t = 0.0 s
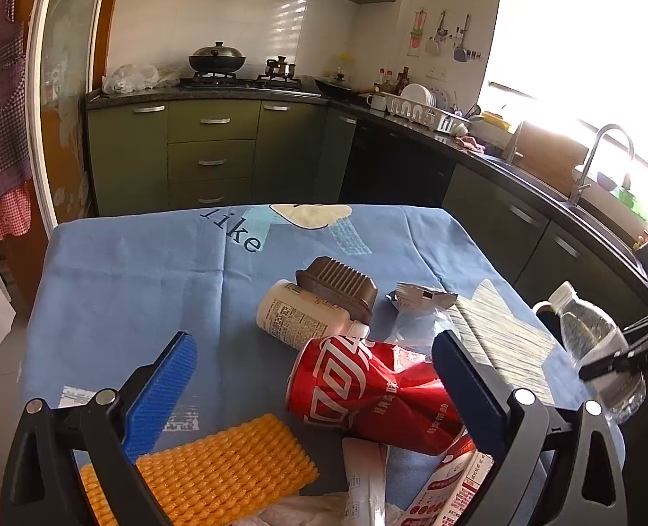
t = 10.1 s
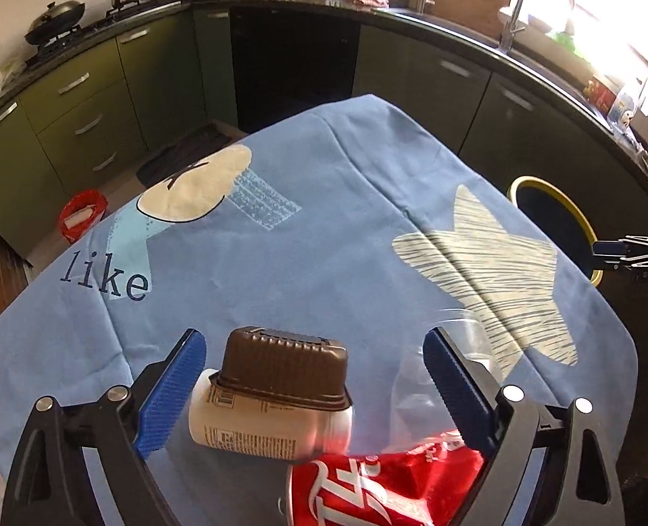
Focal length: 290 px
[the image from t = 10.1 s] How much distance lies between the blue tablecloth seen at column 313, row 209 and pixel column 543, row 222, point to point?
495 millimeters.

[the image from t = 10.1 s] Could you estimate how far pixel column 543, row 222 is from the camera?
457 millimeters.

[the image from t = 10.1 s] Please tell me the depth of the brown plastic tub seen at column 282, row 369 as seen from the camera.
121 millimeters.

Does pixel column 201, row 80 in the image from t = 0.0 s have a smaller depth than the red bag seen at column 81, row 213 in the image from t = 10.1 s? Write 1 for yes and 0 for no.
0

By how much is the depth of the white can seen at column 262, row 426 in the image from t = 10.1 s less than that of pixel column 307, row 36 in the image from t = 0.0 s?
1435 millimeters.

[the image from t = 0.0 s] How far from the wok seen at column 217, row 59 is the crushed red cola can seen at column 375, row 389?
1579 millimeters.

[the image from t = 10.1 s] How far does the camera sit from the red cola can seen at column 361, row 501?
90 millimeters.

